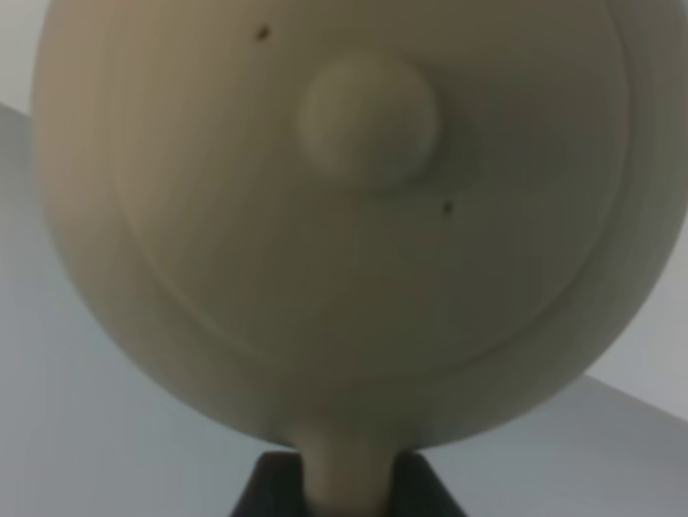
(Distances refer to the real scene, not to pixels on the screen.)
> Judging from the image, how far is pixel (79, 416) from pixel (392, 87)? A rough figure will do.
305 millimeters
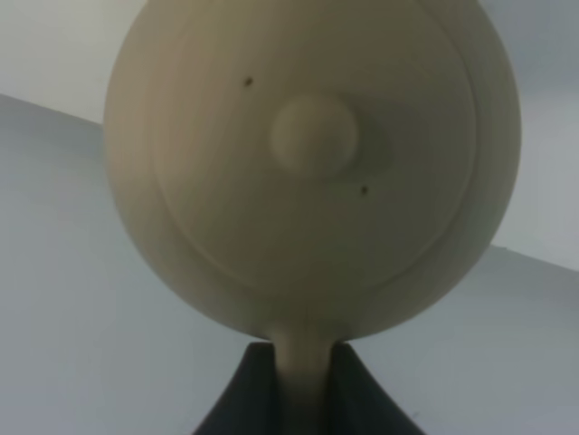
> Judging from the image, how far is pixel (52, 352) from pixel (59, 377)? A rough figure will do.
17 millimeters
